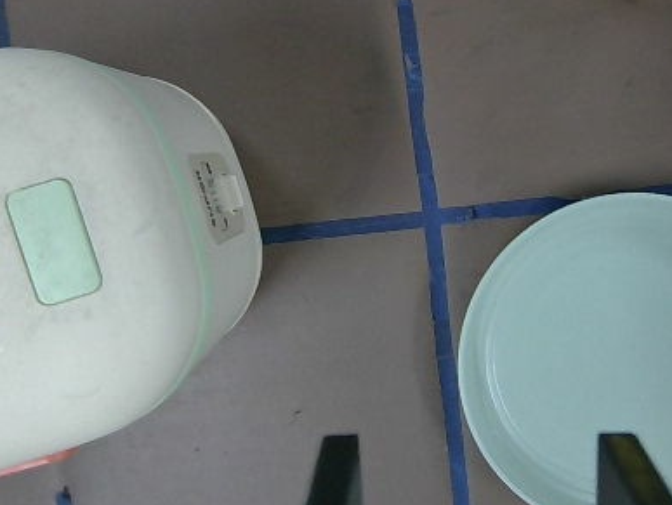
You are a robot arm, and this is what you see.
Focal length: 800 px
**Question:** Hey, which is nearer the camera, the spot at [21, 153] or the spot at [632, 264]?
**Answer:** spot at [21, 153]

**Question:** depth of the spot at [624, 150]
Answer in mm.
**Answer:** 460

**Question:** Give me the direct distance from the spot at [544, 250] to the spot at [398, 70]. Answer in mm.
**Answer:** 137

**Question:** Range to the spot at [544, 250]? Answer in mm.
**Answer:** 459

